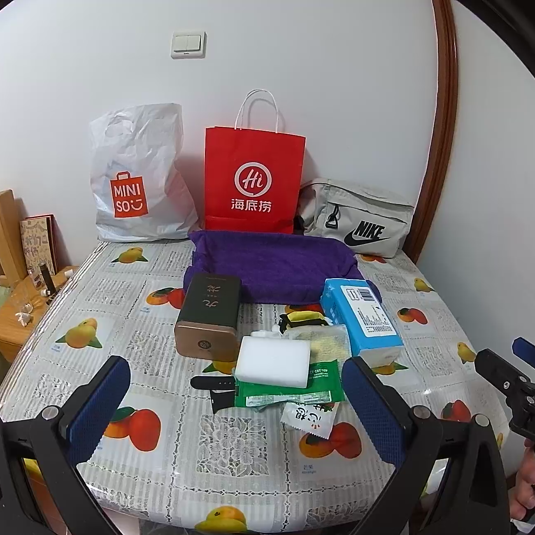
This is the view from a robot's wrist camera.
If the camera stays put, does the grey Nike pouch at 372,219 need to go right or left to end up horizontally centred?
(A) left (B) right
Answer: A
To reach the white sponge block at 266,361, does the blue tissue pack at 349,301 need to go left or right, judging by the image?
(A) right (B) left
Answer: B
To place the purple towel at 278,268 at the white MINISO bag at 143,201, which direction across the image would it travel, left or right?
(A) left (B) right
Answer: A
Depth from the camera, the blue tissue pack at 349,301 as reference: is the grey Nike pouch at 372,219 closer or farther?
(A) farther (B) closer
Answer: A
Assuming the white MINISO bag at 143,201 stays put, should the blue tissue pack at 349,301 be carried down or up in the picture to reach it?
(A) up (B) down
Answer: A
